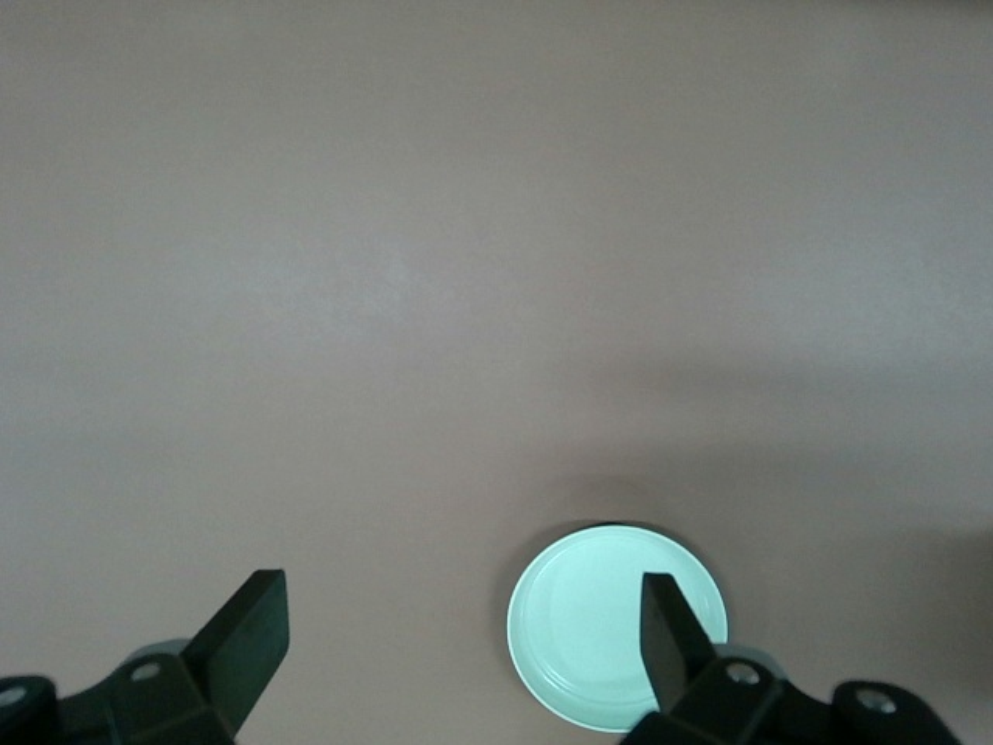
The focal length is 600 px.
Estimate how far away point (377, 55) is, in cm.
51.5
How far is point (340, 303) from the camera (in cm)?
53.2
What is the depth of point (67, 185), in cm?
53.3
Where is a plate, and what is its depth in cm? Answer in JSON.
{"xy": [574, 616], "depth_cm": 54.8}
